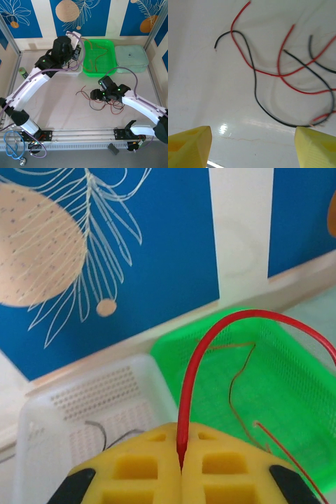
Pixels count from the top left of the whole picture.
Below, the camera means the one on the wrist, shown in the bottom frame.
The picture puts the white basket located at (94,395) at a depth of 56 cm.
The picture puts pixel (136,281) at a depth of 49 cm.
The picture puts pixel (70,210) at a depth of 38 cm.
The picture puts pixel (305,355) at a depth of 48 cm.
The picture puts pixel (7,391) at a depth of 52 cm.
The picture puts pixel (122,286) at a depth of 49 cm.
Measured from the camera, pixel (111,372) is 55 cm away.
